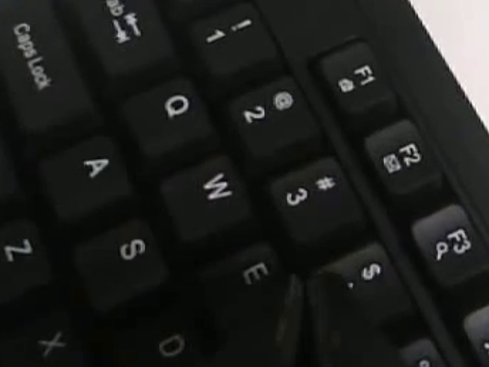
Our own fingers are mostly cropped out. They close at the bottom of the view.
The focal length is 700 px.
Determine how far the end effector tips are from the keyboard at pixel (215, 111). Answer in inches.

2.1 inches

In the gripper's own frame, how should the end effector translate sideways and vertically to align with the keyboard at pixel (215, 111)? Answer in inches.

0.7 inches left, 1.3 inches up

